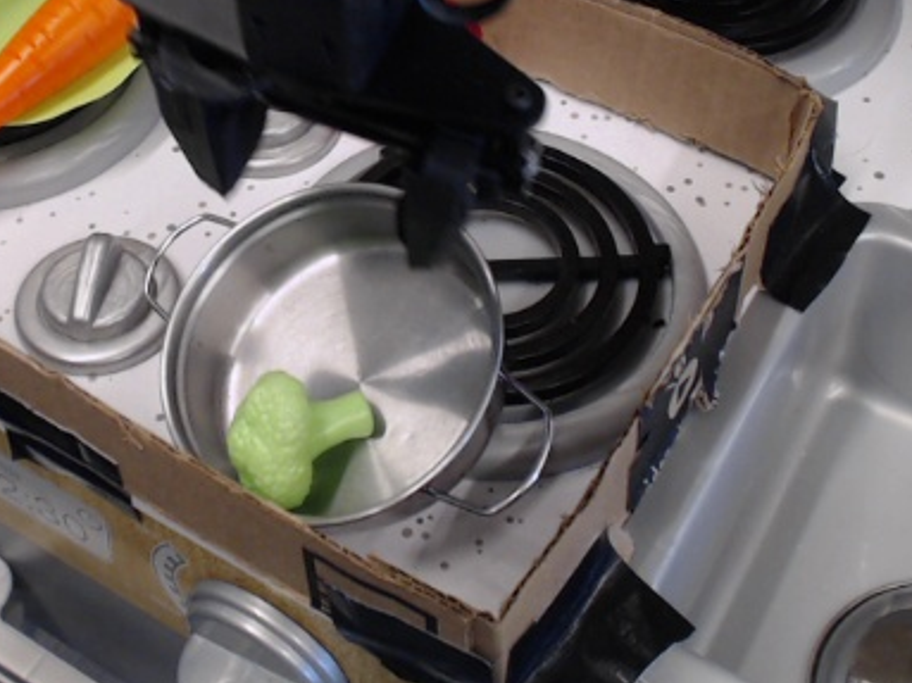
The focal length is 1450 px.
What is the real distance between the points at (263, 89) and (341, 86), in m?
0.034
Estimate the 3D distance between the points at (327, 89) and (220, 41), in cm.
2.7
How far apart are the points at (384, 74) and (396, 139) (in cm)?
2.2
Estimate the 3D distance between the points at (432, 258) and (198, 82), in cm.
7.0
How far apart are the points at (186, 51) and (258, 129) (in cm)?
5.1
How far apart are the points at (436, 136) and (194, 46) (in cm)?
6.1
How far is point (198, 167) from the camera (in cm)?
36.7
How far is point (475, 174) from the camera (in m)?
0.322
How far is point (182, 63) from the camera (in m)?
0.334
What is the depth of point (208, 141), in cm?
35.0
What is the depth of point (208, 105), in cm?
34.3
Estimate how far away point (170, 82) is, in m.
0.334
